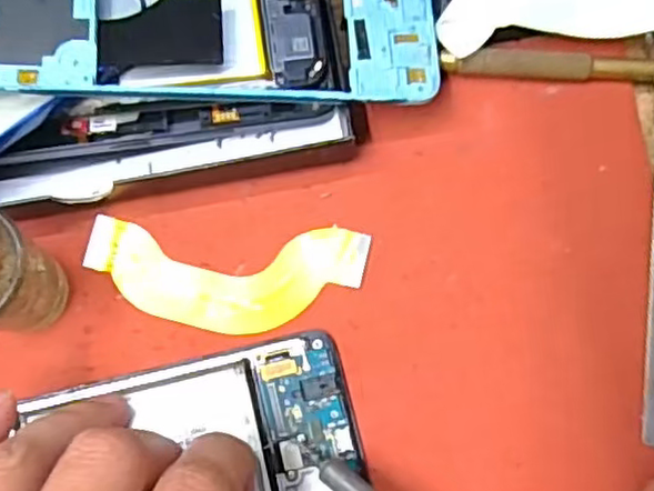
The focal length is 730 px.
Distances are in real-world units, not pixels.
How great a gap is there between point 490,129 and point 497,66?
2.1 cm

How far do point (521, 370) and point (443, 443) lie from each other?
3.4 centimetres

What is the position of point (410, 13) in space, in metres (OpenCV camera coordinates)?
(0.027, -0.076, 0.250)

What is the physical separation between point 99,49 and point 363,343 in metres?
0.12

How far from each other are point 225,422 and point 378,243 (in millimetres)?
77

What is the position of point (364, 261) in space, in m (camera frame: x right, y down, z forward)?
(0.012, 0.006, 0.244)

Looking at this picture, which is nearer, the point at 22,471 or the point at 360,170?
the point at 22,471

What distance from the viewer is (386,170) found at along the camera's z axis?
0.25 meters

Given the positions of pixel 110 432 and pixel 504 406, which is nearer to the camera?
pixel 110 432

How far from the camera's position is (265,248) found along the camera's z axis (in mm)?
248

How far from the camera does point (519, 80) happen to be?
26.0 centimetres

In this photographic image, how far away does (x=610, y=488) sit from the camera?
228mm

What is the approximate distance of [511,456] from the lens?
0.756 ft

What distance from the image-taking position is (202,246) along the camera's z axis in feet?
0.81

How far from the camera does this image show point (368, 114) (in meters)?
0.26

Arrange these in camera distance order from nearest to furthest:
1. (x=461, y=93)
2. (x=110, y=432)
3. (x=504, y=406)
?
(x=110, y=432) → (x=504, y=406) → (x=461, y=93)

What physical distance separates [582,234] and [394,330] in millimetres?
69

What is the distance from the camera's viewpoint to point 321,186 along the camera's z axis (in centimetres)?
25.2

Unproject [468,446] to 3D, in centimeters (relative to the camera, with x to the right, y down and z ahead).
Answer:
(4.4, 6.4, 23.2)

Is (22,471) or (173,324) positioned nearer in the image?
(22,471)

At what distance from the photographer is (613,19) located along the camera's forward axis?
0.25m

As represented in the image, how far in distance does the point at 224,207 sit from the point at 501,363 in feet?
0.34

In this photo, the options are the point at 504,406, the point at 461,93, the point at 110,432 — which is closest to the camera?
the point at 110,432
